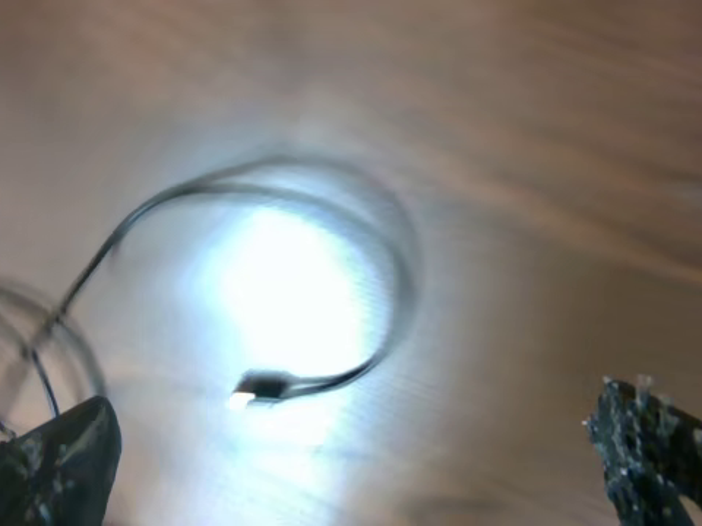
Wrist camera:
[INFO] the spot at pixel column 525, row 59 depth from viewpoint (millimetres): 208
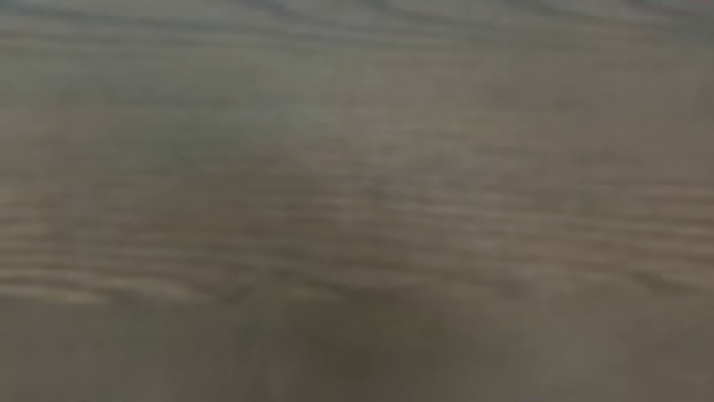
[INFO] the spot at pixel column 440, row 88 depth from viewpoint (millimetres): 583
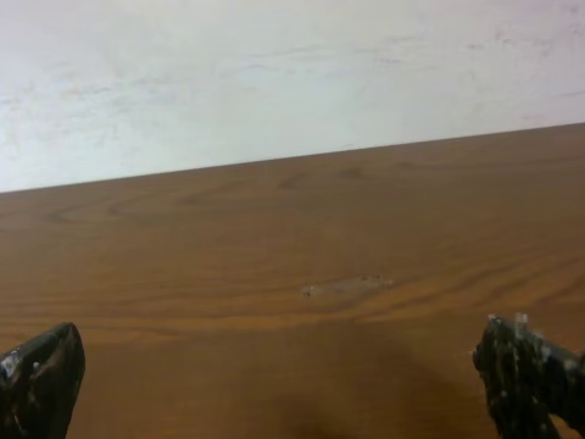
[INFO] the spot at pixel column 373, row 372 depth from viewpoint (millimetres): 276
